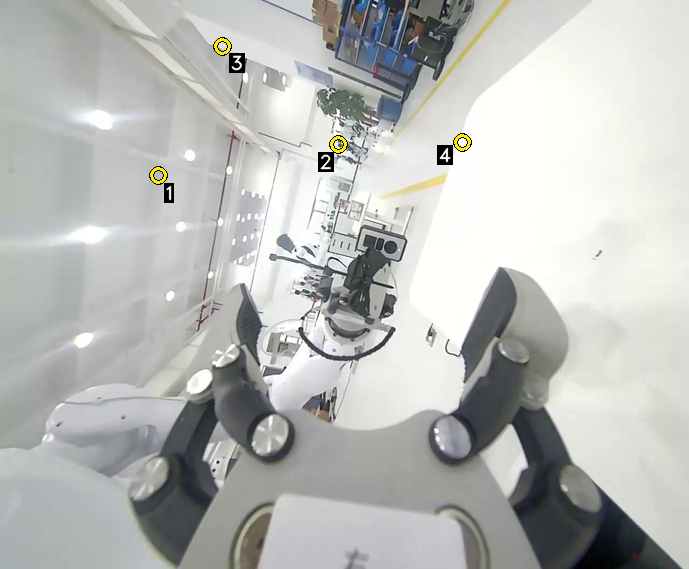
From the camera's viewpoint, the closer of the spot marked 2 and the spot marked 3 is the spot marked 3.
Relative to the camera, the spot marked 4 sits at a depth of 2 feet.
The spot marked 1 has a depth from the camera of 16 feet.
